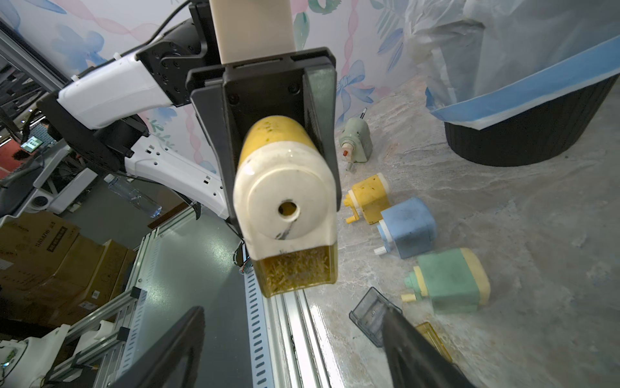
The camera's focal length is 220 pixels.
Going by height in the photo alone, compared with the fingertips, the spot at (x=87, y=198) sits higher.
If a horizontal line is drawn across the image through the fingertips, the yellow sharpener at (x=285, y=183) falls above it.
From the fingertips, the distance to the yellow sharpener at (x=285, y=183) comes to 55mm.
